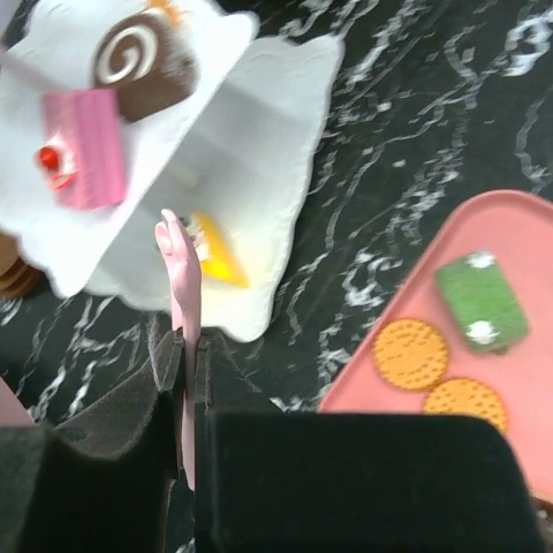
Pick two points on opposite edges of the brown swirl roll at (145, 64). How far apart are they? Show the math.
Real span ≈ 4.9 cm
Edges: (110, 88), (181, 41)
Apparent span = √((181 - 110)² + (88 - 41)²) = 85 px
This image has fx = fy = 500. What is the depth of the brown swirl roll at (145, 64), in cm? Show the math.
Distance from the camera = focal length · real span / apparent span = 500 · 4.9 / 85 = 28.8 cm
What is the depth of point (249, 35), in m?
0.276
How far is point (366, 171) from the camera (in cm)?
37.9
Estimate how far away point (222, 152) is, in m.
0.442
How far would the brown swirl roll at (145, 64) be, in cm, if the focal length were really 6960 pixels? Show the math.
Distance from the camera = focal length · real span / apparent span = 6960 · 4.9 / 85 = 401.2 cm
